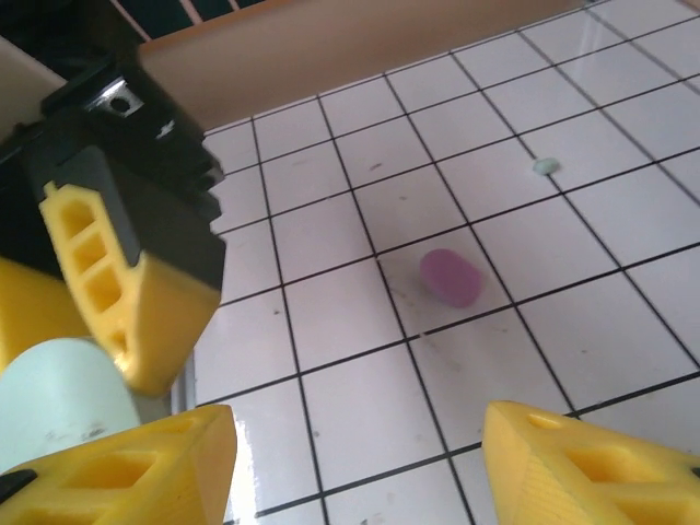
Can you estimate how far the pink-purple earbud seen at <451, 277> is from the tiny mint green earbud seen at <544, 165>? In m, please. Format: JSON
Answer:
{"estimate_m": 0.170}
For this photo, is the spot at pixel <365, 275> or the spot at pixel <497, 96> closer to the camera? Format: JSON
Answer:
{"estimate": "spot at pixel <365, 275>"}
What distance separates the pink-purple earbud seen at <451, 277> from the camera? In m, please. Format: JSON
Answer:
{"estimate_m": 0.400}
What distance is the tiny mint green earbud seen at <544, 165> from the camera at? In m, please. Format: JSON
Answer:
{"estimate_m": 0.454}
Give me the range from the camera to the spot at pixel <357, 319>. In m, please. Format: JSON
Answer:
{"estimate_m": 0.404}
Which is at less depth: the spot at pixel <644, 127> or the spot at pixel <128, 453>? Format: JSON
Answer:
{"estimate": "spot at pixel <128, 453>"}
